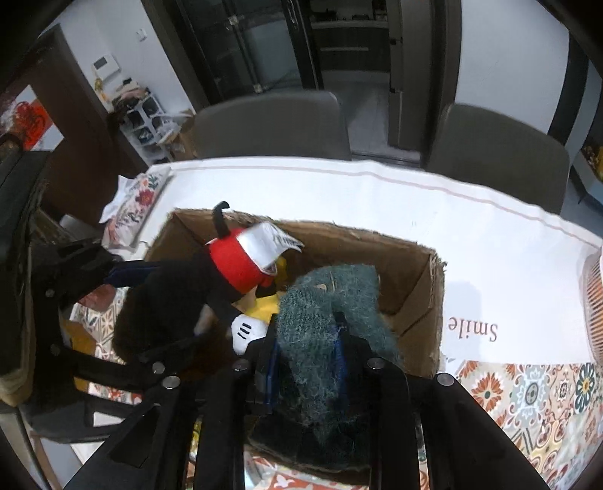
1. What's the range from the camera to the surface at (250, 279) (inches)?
From where the picture was taken, the surface at (250, 279) is about 5.2 inches away.
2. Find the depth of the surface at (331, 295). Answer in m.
The surface at (331, 295) sits 0.110 meters from the camera.
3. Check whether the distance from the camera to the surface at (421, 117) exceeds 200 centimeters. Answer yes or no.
No
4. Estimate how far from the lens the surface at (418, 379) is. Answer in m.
Measured from the camera, the surface at (418, 379) is 0.071 meters away.
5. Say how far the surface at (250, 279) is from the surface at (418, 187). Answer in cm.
The straight-line distance between the surface at (250, 279) and the surface at (418, 187) is 32.7 centimeters.
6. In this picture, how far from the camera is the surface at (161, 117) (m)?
Relative to the camera, the surface at (161, 117) sits at a depth of 1.157 meters.
